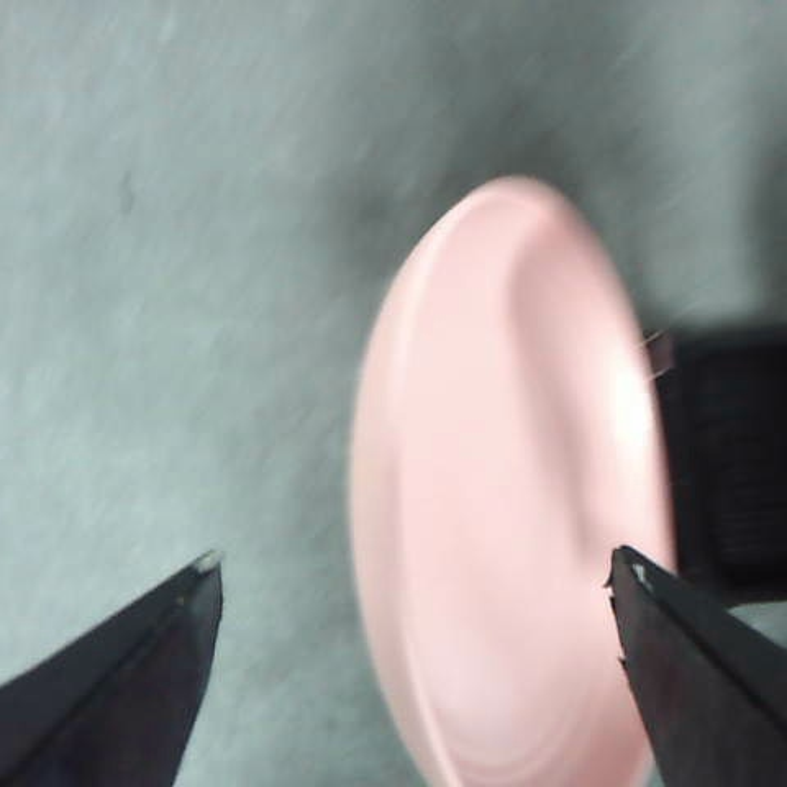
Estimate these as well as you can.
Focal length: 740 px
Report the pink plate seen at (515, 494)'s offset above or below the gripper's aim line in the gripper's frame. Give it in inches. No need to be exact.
2 in down

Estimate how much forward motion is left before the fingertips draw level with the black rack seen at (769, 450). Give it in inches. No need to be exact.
7 in

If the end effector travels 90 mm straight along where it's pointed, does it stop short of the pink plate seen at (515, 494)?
yes

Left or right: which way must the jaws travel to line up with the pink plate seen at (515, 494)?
right

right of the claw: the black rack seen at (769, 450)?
yes

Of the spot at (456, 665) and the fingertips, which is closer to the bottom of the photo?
the spot at (456, 665)

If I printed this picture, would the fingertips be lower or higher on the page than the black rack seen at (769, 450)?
lower

